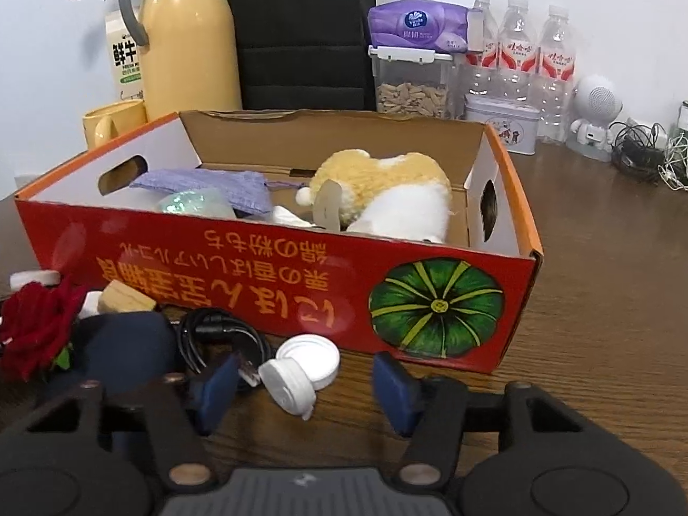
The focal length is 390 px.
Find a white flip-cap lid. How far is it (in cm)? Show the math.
Position in the image: (316, 353)
Endpoints: (290, 338), (336, 376)
Apparent span = √((336 - 290)² + (376 - 338)²) = 60 px
Actual span ≈ 2.8 cm
Distance from the camera = focal length · actual span / apparent span = 390 · 2.8 / 60 = 18.2 cm
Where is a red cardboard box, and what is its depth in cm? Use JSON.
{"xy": [432, 304], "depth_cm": 16.2}
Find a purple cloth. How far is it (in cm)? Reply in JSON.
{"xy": [161, 180], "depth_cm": 26.8}
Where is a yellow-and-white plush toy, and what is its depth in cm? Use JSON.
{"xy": [362, 175], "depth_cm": 26.4}
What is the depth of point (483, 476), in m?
0.052
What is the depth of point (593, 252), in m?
0.263
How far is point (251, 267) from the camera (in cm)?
18.3
